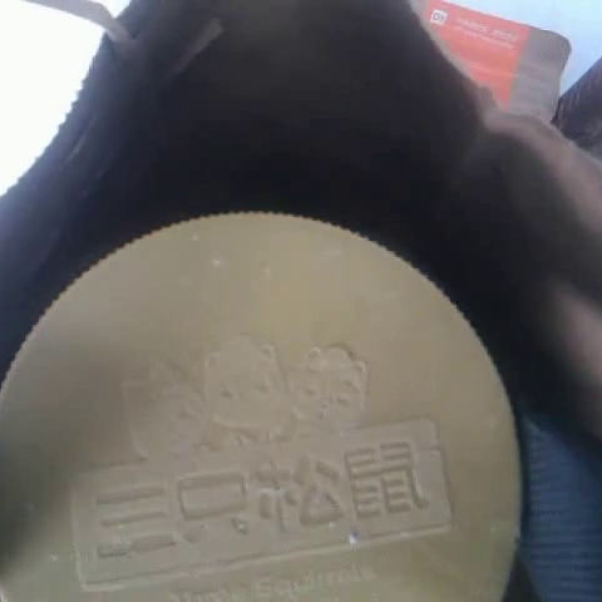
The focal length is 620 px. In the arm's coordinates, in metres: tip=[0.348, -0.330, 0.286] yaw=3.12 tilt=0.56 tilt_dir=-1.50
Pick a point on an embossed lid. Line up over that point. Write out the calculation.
Embossed lid: pixel (250, 425)
Spot straight below the gripper: (256, 437)
Offset right in the image ≈ -0.001 m
Offset up in the image ≈ 0.003 m
Image right, in the arm's axes = (cos(yaw), sin(yaw)) = (cos(3.12), sin(3.12)) = (-1.000, 0.022)
Image up, in the arm's axes = (-sin(yaw), cos(yaw)) = (-0.022, -1.000)
Move = offset right × image right + offset up × image up = -0.001 × (-1.000, 0.022) + 0.003 × (-0.022, -1.000) = (0.001, -0.003) m
Goal = tip + move = (0.348, -0.330) + (0.001, -0.003) = (0.349, -0.333) m
Length of the move = √(0.001² + (-0.003)²) = 0.003 m
Lined up to begin with (within 0.02 m)? 0.003 < 0.02, so yes
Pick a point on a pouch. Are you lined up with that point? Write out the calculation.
Pouch: pixel (487, 39)
Spot straight below the gripper: (256, 437)
Offset right in the image ≈ 0.137 m
Offset up in the image ≈ 0.235 m
Image right, in the arm's axes = (cos(yaw), sin(yaw)) = (cos(3.12), sin(3.12)) = (-1.000, 0.022)
Image up, in the arm's axes = (-sin(yaw), cos(yaw)) = (-0.022, -1.000)
Move = offset right × image right + offset up × image up = 0.137 × (-1.000, 0.022) + 0.235 × (-0.022, -1.000) = (-0.142, -0.232) m
Goal = tip + move = (0.348, -0.330) + (-0.142, -0.232) = (0.206, -0.562) m
Length of the move = √((-0.142)² + (-0.232)²) = 0.272 m
Lined up (within 0.02 m)? 0.272 ≥ 0.02, so no
